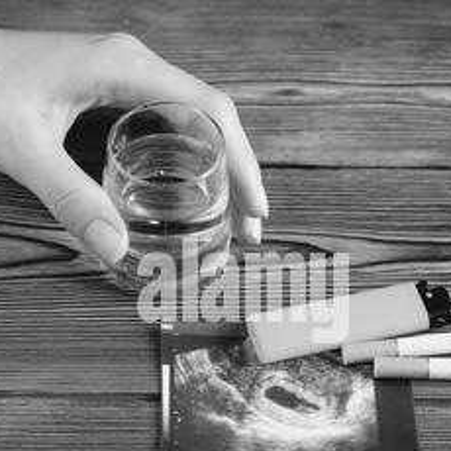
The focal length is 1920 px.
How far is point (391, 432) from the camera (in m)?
0.724
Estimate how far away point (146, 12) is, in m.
0.846
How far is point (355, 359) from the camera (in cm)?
73.9
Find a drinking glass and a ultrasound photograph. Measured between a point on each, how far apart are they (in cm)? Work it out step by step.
Drinking glass: pixel (169, 195), depth ≈ 74.4 cm
Ultrasound photograph: pixel (275, 406), depth ≈ 73.1 cm
Gap across the image ≈ 9.1 cm
Depth gap = 74.4 - 73.1 = 1.3 cm
Distance = sqrt(gap across the image^2 + depth gap^2) = sqrt(9.1^2 + 1.3^2) = 9.2 cm
